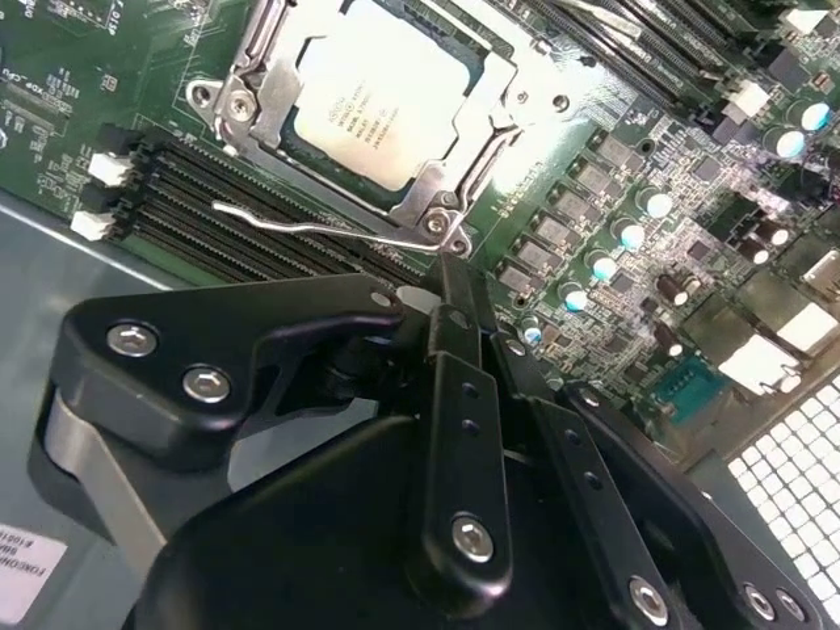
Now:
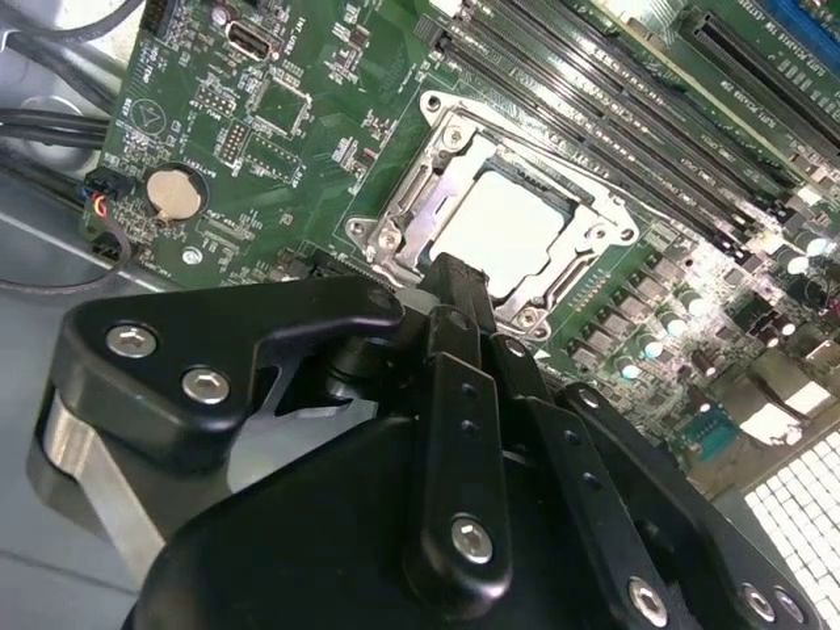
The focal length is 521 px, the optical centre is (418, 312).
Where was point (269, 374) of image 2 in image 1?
on the gripper
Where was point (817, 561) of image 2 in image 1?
[823, 542]
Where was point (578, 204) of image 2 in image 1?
[488, 51]
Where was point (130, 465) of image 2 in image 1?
on the gripper
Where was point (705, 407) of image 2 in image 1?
[676, 349]
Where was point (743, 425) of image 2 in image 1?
[723, 367]
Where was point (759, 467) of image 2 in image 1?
[746, 427]
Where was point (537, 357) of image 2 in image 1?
hidden
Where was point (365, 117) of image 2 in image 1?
out of view
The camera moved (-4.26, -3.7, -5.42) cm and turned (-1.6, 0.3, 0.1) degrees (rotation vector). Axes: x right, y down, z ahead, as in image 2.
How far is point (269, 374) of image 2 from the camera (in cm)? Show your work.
Match in image 1: it moves with the camera, so can't triangulate
Estimated depth ~ 9.3 cm
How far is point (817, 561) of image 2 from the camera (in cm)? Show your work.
Match in image 1: (823, 542)
Lens distortion: small
With the camera's turn undone = (823, 542) rotated by (1.6, -0.3, -0.1) degrees = (814, 523)
Shift in y = 523 - 561 = -38 px
Pixels from centre = 523 - 312 = 211 px
Depth = (focal length * move down - pixels from centre * move ahead) / shift = (521 * (-3.7) - 211 * (-5.42)) / (-38) = (-1927.7 - (-1143.62)) / (-38) = -784.08 / (-38) = 20.6 cm
